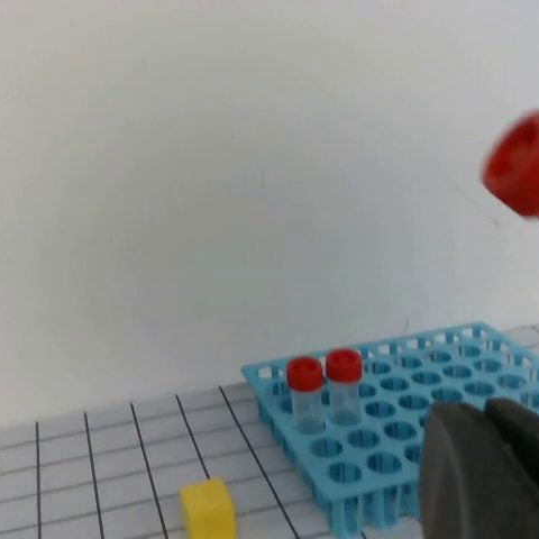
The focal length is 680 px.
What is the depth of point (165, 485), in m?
0.62
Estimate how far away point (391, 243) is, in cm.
75.9
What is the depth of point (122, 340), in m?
0.72
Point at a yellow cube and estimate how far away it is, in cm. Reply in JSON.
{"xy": [207, 504], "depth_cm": 53.2}
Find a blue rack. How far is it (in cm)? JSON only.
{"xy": [359, 468], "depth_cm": 53.5}
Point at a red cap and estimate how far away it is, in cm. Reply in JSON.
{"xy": [344, 364], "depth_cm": 57.0}
